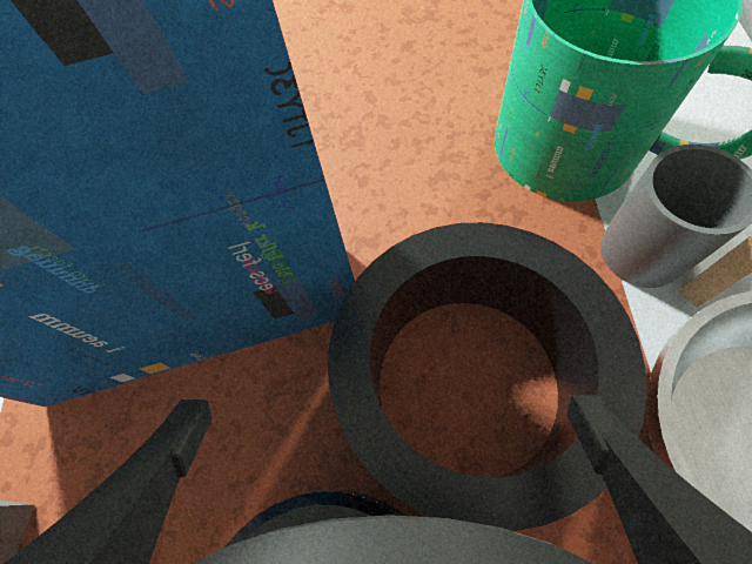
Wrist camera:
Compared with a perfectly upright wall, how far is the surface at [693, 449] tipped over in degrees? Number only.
90
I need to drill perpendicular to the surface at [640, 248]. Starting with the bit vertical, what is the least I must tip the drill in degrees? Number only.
89
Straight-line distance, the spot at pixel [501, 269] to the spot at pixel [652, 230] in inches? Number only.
2.4
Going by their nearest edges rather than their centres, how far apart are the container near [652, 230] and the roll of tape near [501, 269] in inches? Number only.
1.3
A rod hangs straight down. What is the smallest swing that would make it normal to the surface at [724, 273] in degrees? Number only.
90
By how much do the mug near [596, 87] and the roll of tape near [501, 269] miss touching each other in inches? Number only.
2.1
